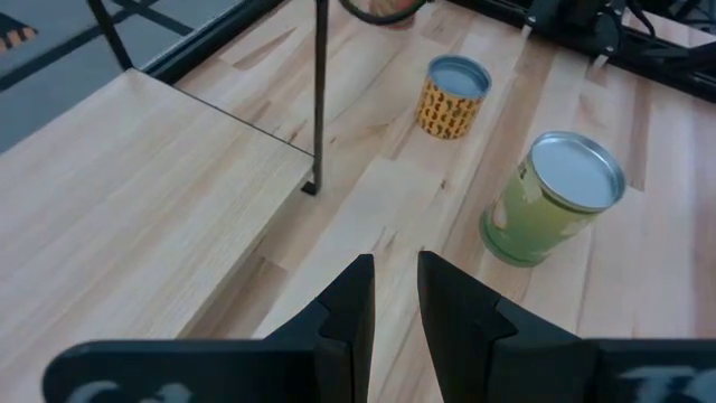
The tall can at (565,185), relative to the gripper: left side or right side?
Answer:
right
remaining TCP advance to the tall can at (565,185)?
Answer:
13.8 centimetres
